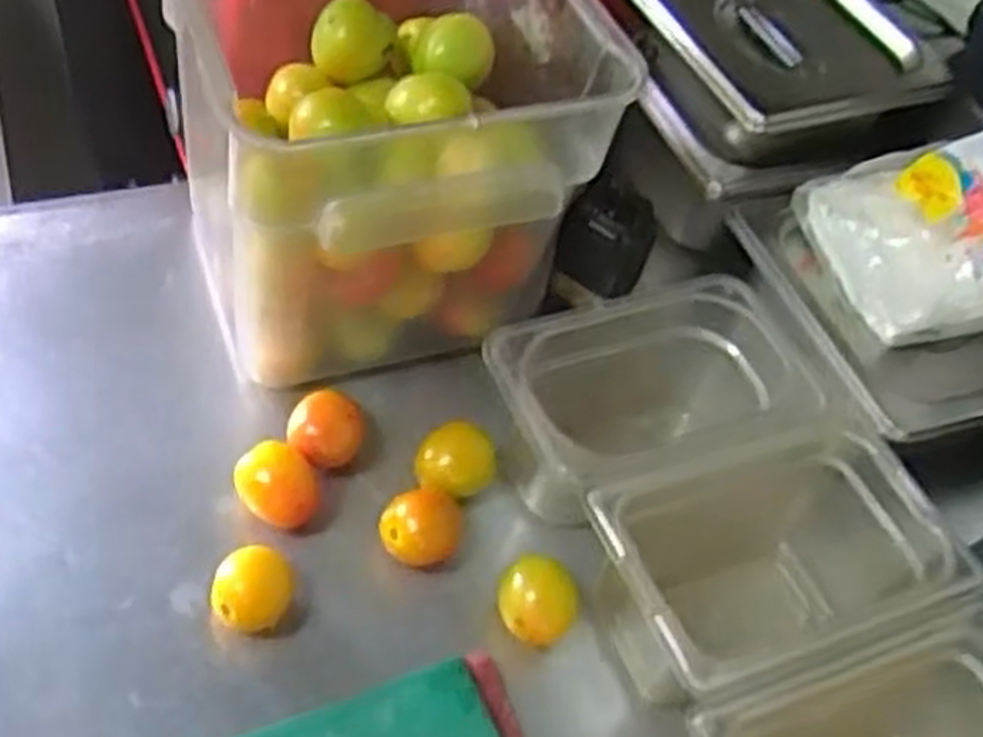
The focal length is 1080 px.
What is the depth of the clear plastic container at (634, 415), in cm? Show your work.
Edges: (511, 462), (820, 379)
Real span ≈ 18.4 cm
Span in the image = √((820 - 511)² + (462 - 379)²) = 320 px
Distance from the camera = focal length × real span / span in the image = 1080 × 18.4 / 320 = 62.1 cm
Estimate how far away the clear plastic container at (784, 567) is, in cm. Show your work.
Edges: (600, 620), (944, 520)
Real span ≈ 18.6 cm
Span in the image = √((944 - 600)² + (620 - 520)²) = 358 px
Distance from the camera = focal length × real span / span in the image = 1080 × 18.6 / 358 = 56.1 cm
